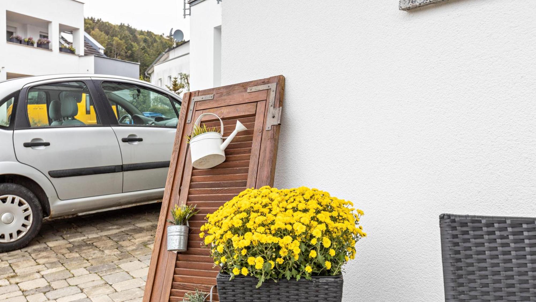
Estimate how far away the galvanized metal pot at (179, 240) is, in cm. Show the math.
Opposite edges: (177, 224), (177, 251)
Actual size ≈ 17.4 cm
Size in the image = 251 - 224 = 27 px
Focal length ≈ 430 px
Distance = focal length × actual size / size in the image = 430 × 17.4 / 27 = 277.1 cm
